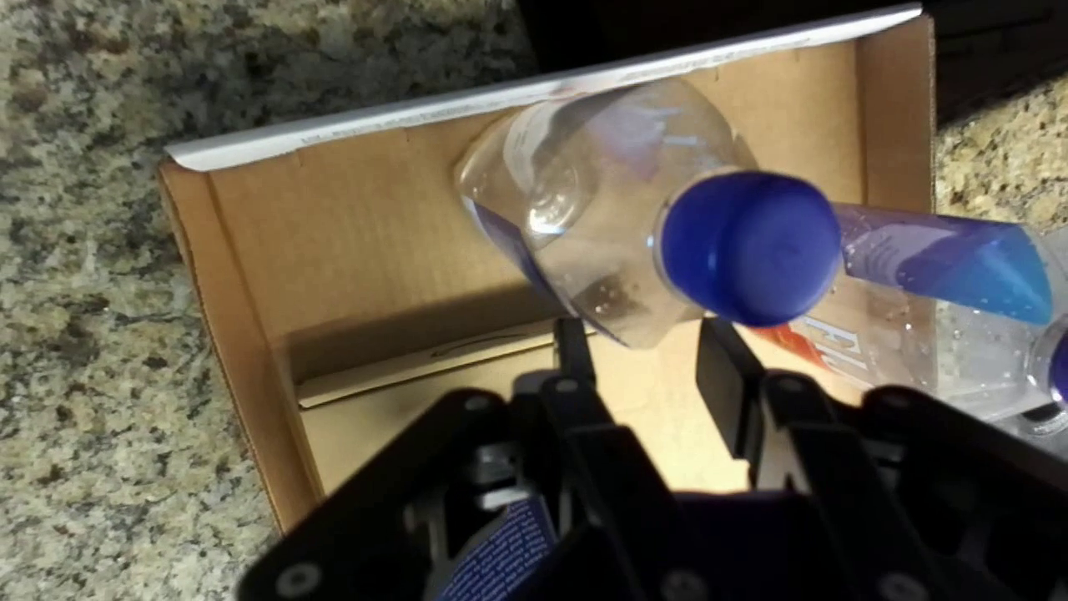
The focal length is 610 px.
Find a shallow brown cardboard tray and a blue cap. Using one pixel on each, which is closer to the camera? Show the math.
Shallow brown cardboard tray: pixel (350, 274), depth ~ 27.0 cm
Blue cap: pixel (751, 234), depth ~ 11.1 cm
Comparison: 11.1 < 27.0
Closer to the camera: blue cap
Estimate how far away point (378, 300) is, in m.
0.276
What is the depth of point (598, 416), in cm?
11.5
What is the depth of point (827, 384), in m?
0.356
